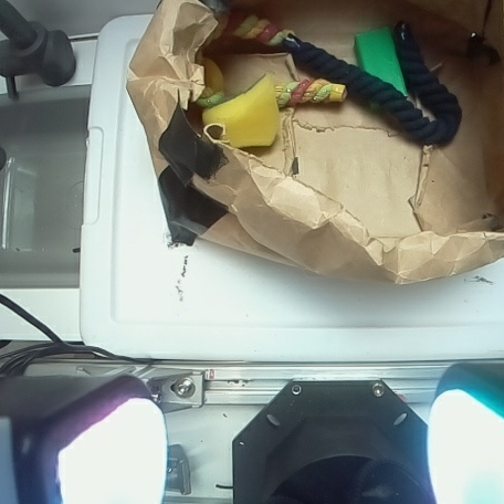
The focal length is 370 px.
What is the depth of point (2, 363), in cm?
29.5
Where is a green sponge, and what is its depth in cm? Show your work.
Location: (379, 58)
Edge pixels: (364, 70), (397, 61)
Apparent size = sqrt((397 - 364)**2 + (70 - 61)**2) = 34 px
Real size ~ 2.7 cm
Distance = focal length * real size / apparent size = 370 * 2.7 / 34 = 29.4 cm
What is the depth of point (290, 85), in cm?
28.5
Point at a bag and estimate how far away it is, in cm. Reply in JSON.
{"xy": [315, 207], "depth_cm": 18.7}
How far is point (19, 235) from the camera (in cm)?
30.5
